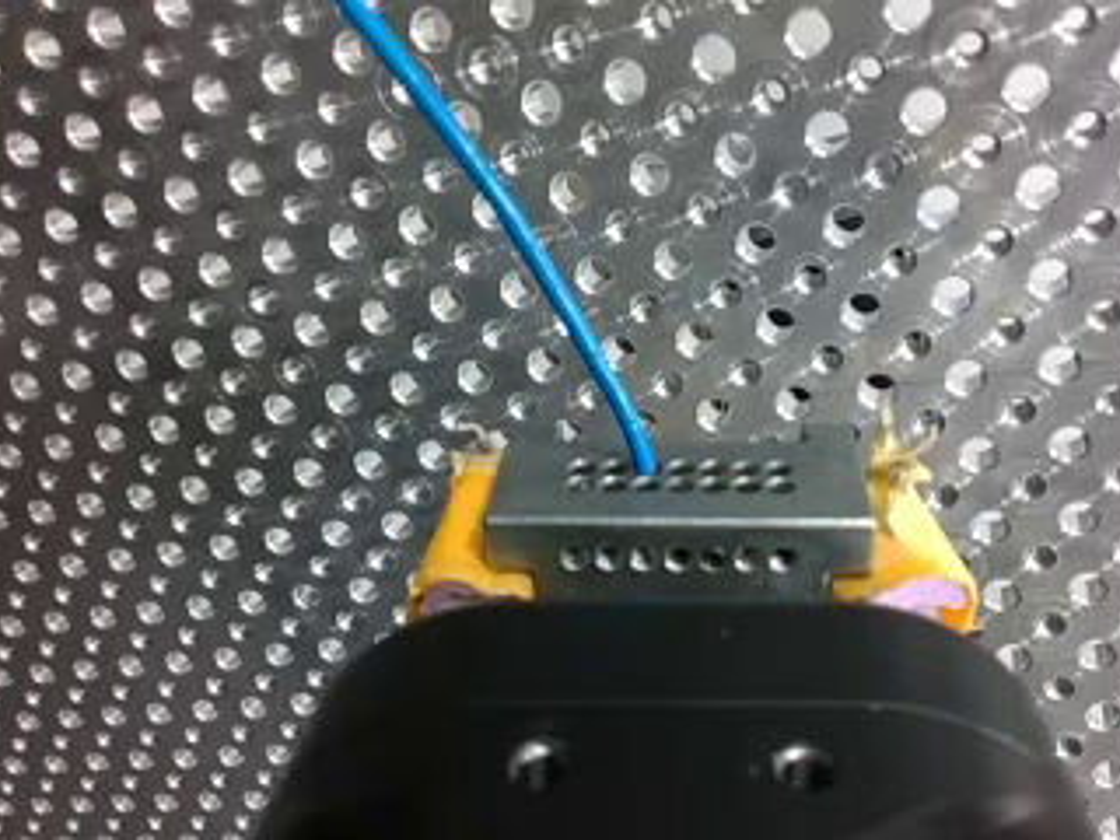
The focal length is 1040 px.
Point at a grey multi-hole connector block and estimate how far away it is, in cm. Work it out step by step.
Position in the image: (743, 526)
Opposite edges: (488, 532), (868, 511)
Size in the image = sqrt((868 - 488)^2 + (532 - 511)^2) = 381 px
Actual size ≈ 4.2 cm
Distance = focal length * actual size / size in the image = 1040 * 4.2 / 381 = 11.5 cm
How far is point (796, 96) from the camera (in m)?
0.223
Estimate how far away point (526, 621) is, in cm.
8.7
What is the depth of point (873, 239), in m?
0.234
